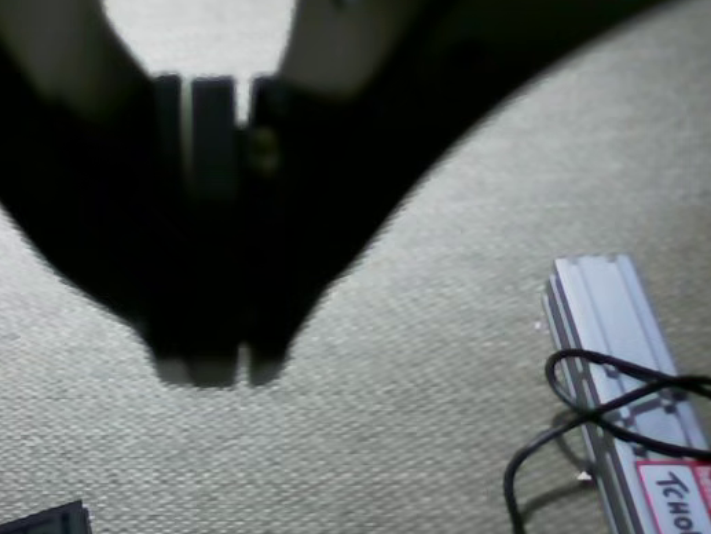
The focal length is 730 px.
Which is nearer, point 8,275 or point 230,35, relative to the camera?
point 8,275

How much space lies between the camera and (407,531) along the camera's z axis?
514 mm

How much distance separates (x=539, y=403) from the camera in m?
0.59

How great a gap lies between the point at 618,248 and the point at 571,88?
0.730ft

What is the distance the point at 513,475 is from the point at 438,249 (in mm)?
216

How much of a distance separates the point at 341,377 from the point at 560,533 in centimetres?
17.8

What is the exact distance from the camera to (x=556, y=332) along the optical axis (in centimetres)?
63.7

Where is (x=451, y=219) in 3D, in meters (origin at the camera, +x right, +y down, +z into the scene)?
(0.088, -0.044, 0.717)

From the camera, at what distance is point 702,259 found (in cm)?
70.1

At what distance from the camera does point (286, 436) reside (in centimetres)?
55.9

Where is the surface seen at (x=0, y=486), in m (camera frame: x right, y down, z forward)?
(-0.264, 0.168, 0.520)

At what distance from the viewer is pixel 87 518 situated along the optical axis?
0.49 m

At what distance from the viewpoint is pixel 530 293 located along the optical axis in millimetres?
661

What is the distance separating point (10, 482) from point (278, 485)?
205 mm

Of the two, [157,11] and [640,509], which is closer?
[640,509]

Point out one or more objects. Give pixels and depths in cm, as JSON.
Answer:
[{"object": "aluminium rail", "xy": [664, 508], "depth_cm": 52.4}]

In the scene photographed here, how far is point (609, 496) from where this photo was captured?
547mm
